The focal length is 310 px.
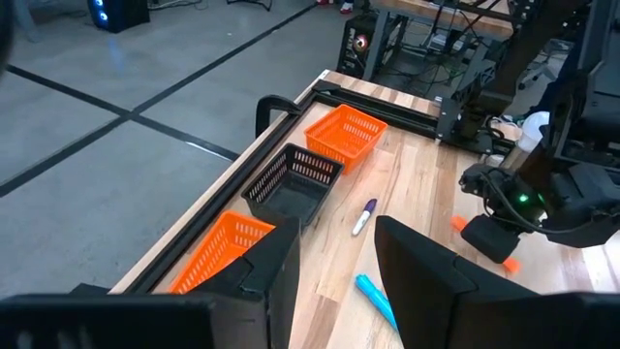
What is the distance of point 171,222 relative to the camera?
1.497 metres

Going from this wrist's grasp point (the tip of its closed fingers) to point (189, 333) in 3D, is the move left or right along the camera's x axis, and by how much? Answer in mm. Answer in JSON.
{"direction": "left", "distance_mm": 24}

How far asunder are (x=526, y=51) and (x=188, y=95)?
228.7 centimetres

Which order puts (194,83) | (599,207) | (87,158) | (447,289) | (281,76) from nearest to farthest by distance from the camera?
(447,289)
(599,207)
(87,158)
(194,83)
(281,76)

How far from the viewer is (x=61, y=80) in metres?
2.280

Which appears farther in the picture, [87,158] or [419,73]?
[419,73]

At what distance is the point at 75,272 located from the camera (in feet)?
4.151

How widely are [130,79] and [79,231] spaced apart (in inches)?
58.68

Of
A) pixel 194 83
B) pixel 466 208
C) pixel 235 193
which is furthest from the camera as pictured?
pixel 194 83

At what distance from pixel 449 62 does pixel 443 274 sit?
308.4 centimetres

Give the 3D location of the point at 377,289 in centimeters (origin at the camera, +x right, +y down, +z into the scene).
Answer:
(8.7, 15.0, 42.0)

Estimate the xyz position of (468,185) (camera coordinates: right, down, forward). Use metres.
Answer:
(0.232, 0.012, 0.464)

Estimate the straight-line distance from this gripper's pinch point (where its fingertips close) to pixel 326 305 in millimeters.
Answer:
336

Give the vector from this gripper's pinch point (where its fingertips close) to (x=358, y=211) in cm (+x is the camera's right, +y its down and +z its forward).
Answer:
(7.0, 4.0, 42.9)

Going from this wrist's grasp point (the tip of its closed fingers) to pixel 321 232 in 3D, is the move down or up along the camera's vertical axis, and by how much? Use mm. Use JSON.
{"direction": "down", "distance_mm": 67}

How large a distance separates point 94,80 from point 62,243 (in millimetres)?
1522

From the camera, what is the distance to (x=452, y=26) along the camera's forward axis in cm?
170.0

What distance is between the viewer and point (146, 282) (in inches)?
15.29

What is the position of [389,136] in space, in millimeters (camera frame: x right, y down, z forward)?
(178, -95, 719)

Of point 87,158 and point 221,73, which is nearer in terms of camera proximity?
point 87,158

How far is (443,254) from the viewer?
0.249ft

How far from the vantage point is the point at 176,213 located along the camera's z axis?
1.540 meters

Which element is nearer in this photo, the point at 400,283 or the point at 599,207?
the point at 400,283

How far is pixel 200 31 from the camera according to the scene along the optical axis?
3291mm

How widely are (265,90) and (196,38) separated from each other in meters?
1.220

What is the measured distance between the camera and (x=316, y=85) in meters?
0.807

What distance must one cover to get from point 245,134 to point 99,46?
1.823m
